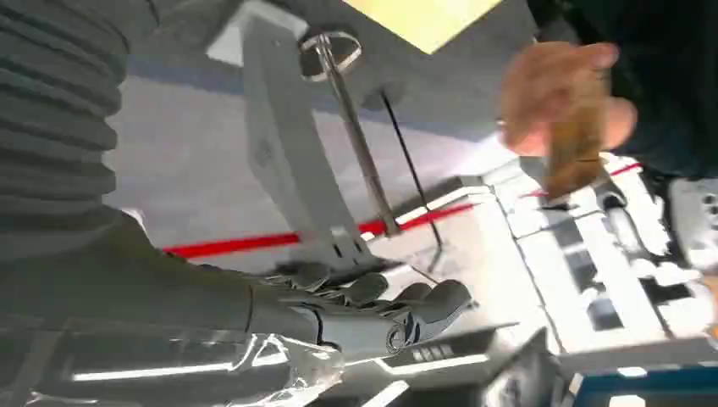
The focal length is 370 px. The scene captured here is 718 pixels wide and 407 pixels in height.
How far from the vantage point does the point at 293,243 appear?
1197 mm

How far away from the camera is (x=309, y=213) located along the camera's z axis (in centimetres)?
116.6

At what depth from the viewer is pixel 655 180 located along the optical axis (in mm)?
1469

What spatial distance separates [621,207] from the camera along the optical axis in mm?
1562

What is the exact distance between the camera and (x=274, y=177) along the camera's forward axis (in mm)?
1253

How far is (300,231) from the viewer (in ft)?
3.889

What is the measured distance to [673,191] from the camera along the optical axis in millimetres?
1386

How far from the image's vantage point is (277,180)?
4.082 feet

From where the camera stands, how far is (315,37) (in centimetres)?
157.4
